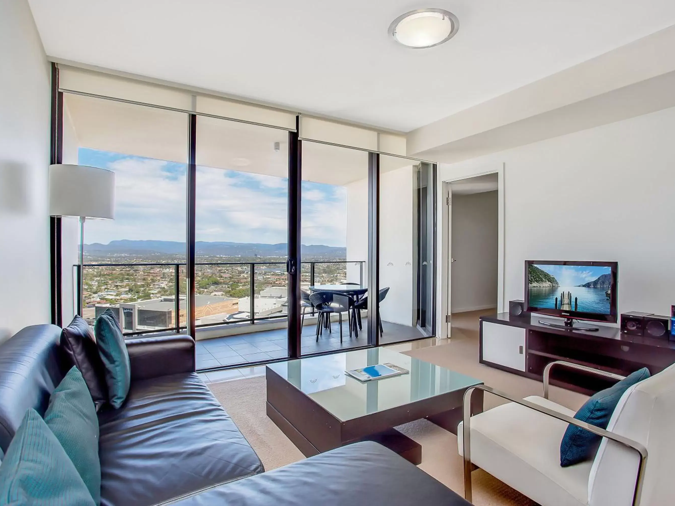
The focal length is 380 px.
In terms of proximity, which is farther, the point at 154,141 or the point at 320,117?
the point at 320,117

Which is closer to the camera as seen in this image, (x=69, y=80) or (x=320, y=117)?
(x=69, y=80)

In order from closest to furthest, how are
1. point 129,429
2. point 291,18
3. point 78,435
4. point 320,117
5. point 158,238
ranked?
point 78,435 → point 129,429 → point 291,18 → point 158,238 → point 320,117

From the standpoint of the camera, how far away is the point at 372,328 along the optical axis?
4846 millimetres

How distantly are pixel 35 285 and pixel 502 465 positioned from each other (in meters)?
2.91

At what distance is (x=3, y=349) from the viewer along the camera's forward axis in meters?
1.52

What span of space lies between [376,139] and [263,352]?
2906 mm

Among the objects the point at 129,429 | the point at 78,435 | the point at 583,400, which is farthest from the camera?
the point at 583,400

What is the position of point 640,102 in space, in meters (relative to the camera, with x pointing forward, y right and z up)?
(2.96, 2.40, 1.19)

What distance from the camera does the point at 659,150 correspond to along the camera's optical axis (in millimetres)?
3138

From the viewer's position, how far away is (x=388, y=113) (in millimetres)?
4127

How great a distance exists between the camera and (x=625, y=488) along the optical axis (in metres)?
1.26

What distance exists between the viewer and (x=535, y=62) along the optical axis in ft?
9.76

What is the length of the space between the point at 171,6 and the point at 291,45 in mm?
808

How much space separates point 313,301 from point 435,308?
1712 millimetres

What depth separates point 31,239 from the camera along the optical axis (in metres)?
2.36

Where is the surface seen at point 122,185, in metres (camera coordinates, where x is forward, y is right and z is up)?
(3.40, -1.92, 0.60)

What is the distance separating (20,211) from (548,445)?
292 cm

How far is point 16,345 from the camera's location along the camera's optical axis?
5.16 feet

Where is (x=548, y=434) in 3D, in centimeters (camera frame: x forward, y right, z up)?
(177, 100, -86)

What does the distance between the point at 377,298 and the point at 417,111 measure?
89.8 inches

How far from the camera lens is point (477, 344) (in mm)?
4799

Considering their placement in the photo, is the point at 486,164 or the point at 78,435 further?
the point at 486,164
